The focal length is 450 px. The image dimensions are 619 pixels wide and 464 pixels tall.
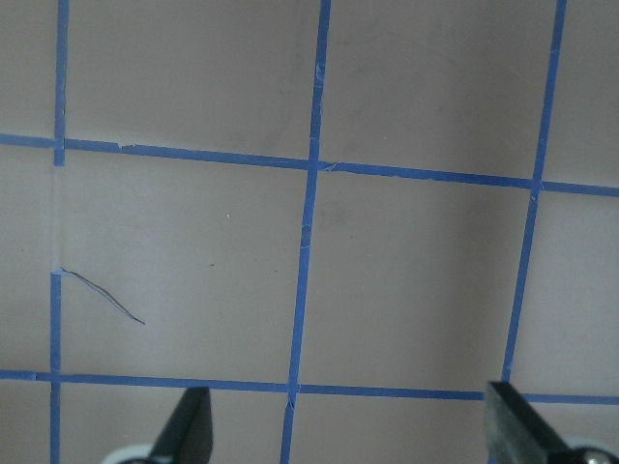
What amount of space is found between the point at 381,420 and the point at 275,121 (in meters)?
0.342

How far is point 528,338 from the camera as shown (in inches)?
19.67

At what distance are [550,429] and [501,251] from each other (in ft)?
1.297

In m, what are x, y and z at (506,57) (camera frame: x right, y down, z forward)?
(0.196, -0.176, 0.453)

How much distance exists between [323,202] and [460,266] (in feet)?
0.535

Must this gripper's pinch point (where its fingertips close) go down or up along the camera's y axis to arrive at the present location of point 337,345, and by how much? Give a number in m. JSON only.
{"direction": "down", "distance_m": 0.064}

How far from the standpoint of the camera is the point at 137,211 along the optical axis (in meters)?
0.446

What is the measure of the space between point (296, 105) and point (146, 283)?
0.768 ft

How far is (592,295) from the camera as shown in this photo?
0.498 m

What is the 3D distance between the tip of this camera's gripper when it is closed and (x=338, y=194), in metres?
0.315

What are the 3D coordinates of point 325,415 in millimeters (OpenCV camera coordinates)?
(15, 201, 493)

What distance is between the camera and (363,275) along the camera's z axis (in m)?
0.474

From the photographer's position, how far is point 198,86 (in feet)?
1.422

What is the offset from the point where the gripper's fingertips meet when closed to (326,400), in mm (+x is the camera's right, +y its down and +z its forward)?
(4, 126, 331)

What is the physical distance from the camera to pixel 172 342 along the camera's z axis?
468 millimetres

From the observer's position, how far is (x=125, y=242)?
449 millimetres

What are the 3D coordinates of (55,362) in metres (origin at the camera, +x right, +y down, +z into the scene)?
(-0.263, 0.135, 0.461)

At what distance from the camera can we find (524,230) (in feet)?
1.578

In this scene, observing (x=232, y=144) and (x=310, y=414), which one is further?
(x=310, y=414)

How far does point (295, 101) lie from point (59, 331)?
332mm

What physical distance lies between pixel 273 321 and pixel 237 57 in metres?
0.267

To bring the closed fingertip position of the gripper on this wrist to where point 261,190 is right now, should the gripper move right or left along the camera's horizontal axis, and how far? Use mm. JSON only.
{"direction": "left", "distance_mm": 62}

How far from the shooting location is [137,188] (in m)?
0.443

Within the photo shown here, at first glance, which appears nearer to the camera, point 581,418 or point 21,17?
point 21,17

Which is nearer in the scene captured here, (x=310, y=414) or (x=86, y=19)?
(x=86, y=19)
